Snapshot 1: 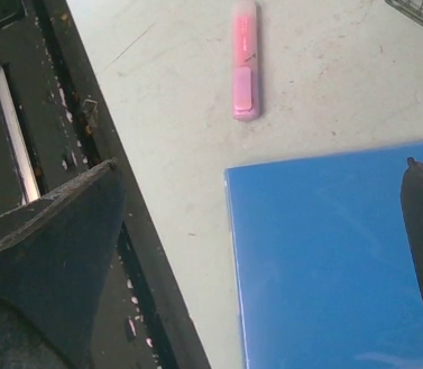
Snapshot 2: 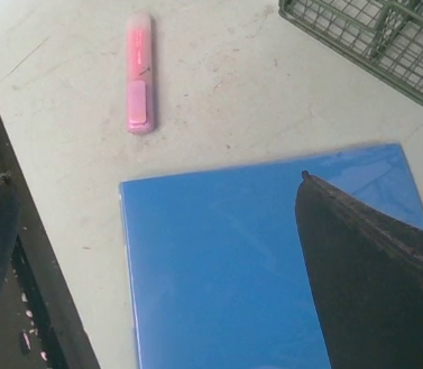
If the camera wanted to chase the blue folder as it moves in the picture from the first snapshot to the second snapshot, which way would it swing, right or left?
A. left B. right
A.
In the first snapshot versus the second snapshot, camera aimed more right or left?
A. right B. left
B.
